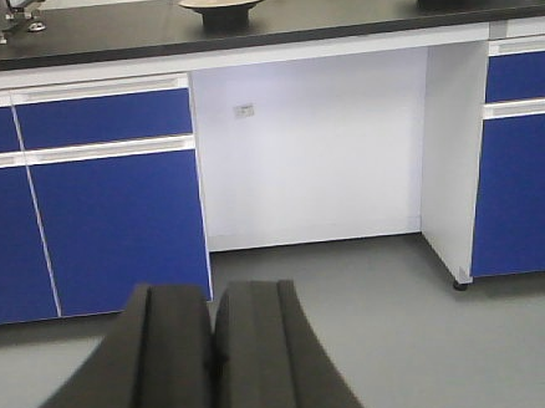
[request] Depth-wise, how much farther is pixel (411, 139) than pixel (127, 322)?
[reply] 5.8 feet
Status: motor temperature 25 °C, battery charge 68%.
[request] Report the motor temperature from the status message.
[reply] The motor temperature is 25 °C.
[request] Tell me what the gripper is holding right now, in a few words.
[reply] Nothing, it's empty.
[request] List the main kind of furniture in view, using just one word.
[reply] Workbench
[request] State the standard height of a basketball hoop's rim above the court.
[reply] A standard basketball rim is 10 feet, or about 3.05 metres, above the court.
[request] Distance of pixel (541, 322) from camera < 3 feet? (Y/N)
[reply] N
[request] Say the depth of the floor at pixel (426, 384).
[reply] 4.7 feet
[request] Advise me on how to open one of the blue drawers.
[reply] Grip the pale strip along the top of the drawer front and pull it straight out slowly.
